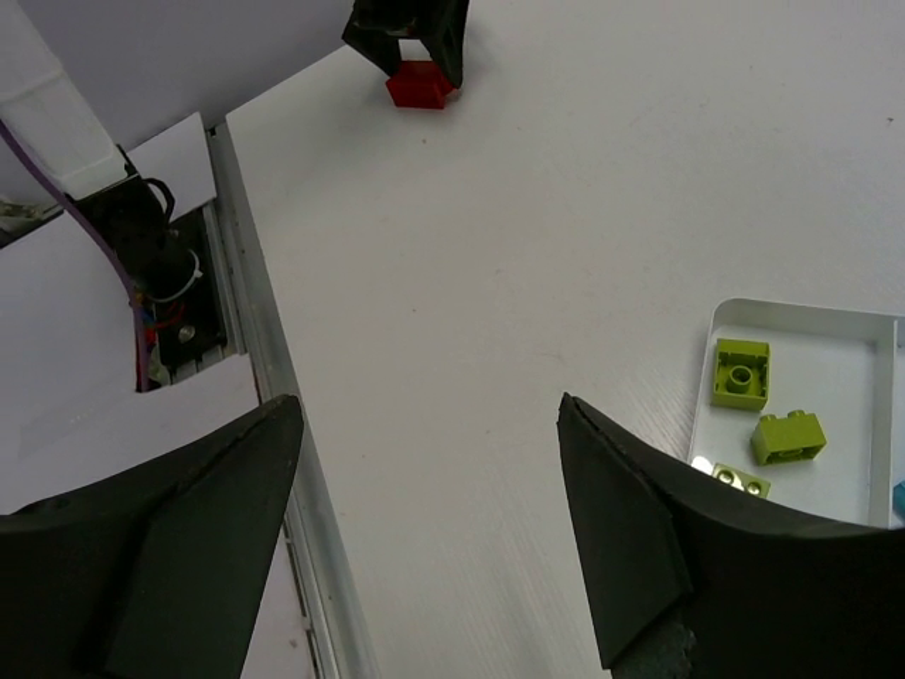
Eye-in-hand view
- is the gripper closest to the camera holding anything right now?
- no, its two dark fingers are open with nothing between them.
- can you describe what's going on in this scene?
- it's a robot workspace with a pale table seen at a tilt, and a pair of dark gripper fingers at the bottom of the view. a white tray with green toy bricks sits on the right, and at the top another dark gripper is at a red block. on the left, past the table's metal edge, there are white panels, a purple cable and some dark hardware with wires.
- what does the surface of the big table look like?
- it's a plain off-white surface with a few tiny dark specks on it.
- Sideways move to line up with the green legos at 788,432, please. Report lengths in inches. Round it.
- 8 inches right
